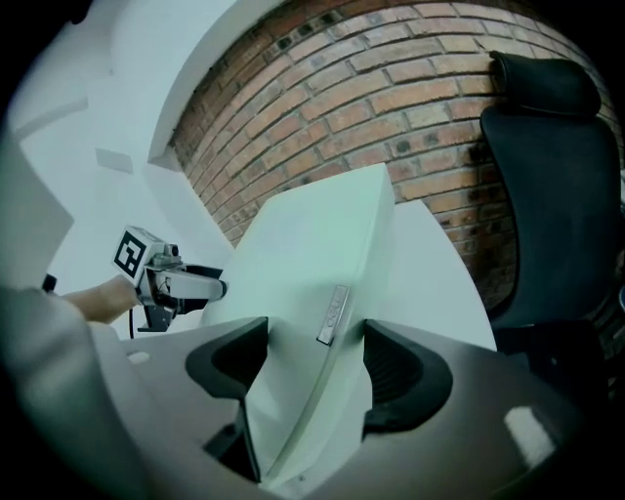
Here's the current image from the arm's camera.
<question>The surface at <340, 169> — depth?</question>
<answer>Around 37.9 cm.</answer>
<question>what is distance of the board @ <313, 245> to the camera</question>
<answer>Around 11.0 cm.</answer>
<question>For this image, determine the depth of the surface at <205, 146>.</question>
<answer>Around 44.7 cm.</answer>
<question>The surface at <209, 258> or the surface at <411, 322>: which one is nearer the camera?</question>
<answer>The surface at <411, 322>.</answer>
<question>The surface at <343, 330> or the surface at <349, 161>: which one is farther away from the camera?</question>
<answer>The surface at <349, 161>.</answer>
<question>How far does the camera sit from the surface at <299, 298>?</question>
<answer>Around 9.6 cm.</answer>
